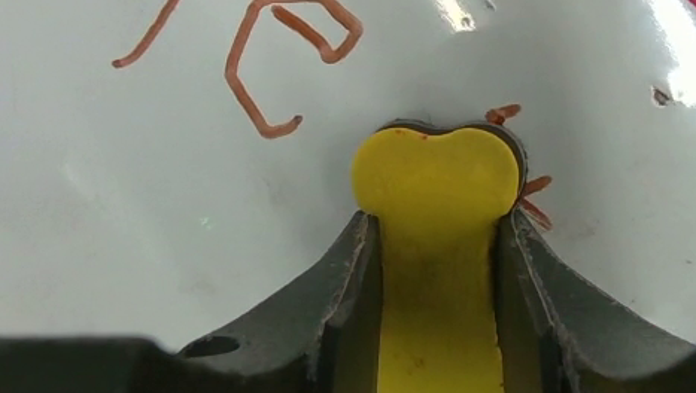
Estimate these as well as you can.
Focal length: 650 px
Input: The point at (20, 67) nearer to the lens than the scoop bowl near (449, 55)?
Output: No scoop bowl in view.
Input: How far away does the yellow bone-shaped eraser near (435, 171) sit from the point where this was shot in cm? Digits only.
Output: 13.4
Input: Work out how far the point at (304, 210) is from the camera's viewpoint. Report lengths in cm. Digits only.
Output: 15.8
Input: For the log: distance between the point at (225, 280) and the point at (593, 5) in cm? Digits only.
Output: 10.7
